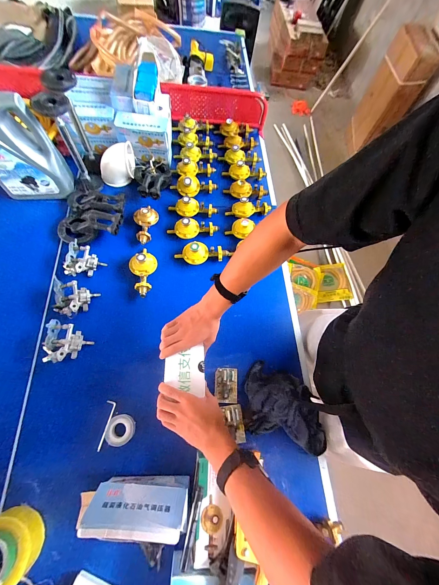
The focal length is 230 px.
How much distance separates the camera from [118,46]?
113.4cm

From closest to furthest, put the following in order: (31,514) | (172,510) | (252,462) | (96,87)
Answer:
(252,462) → (172,510) → (31,514) → (96,87)

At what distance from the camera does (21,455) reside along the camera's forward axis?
0.501 metres

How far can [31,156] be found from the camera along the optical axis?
67.2 cm

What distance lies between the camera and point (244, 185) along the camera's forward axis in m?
0.851

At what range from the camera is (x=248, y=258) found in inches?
15.97

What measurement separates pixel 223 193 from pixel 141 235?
1.175ft

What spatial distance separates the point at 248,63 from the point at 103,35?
80.5 cm

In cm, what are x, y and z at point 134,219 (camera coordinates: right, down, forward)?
(-28.4, -24.2, 76.0)

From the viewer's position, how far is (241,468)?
1.118 feet

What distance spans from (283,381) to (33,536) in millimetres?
624

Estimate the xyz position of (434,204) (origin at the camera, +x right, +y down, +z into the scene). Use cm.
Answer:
(23.6, -9.5, 25.4)

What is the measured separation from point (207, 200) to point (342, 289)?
3.653 feet

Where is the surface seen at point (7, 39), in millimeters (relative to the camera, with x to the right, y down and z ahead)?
(-902, -1071, 985)

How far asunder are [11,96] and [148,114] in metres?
0.387

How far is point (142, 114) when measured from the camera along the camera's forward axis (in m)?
0.795

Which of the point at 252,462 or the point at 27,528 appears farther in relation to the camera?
the point at 27,528

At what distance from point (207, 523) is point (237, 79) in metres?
1.707

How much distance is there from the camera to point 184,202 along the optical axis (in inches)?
30.79

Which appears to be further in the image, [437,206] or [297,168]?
[297,168]

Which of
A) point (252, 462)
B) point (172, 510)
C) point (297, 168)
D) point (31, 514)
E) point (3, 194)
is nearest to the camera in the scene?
point (252, 462)

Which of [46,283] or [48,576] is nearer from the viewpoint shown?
[48,576]

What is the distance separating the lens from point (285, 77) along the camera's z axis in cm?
214.1
